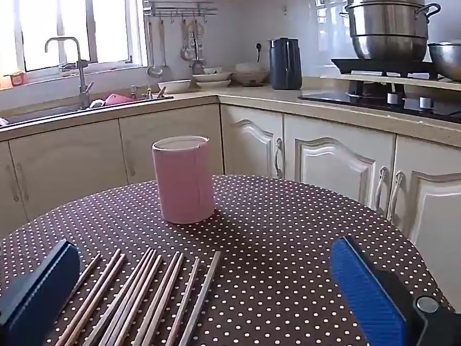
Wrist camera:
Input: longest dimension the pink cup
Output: 13.3 cm, roughly.
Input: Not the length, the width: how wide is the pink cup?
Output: 7.9 cm or so.
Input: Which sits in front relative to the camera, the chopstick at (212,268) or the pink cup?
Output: It's the chopstick.
